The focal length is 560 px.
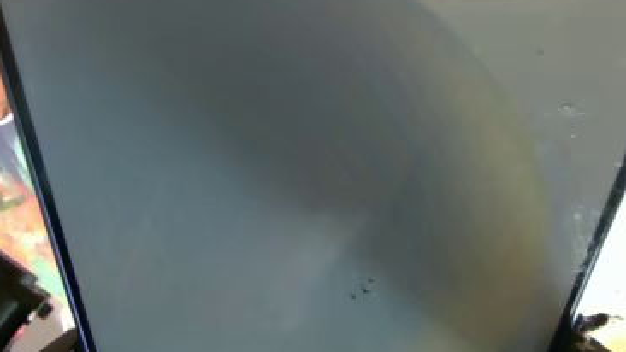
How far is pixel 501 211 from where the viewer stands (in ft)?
0.25

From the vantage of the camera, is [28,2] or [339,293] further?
[339,293]

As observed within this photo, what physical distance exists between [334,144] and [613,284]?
123.4cm

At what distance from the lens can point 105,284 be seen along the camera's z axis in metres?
0.08

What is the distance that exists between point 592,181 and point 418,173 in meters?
0.02

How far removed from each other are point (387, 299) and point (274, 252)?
1.9 centimetres

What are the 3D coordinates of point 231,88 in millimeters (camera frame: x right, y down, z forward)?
(-10, -10, 66)

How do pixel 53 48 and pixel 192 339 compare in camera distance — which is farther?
pixel 192 339

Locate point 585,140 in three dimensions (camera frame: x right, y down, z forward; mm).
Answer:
(34, -4, 70)

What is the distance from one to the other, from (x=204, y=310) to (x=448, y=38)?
52mm

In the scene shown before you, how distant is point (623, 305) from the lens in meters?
1.15

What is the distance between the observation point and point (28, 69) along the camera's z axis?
0.06 m

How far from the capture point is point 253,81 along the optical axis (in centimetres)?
6.5

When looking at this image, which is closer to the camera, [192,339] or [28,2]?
[28,2]

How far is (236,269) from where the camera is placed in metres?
0.08

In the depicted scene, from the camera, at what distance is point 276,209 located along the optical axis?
7.5 cm

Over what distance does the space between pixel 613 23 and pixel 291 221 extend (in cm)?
4.5

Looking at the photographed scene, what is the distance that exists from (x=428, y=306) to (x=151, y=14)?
56mm

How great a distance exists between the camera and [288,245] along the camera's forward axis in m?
0.08

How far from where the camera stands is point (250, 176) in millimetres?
72

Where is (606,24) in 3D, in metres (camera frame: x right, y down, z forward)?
(0.033, -0.017, 0.062)
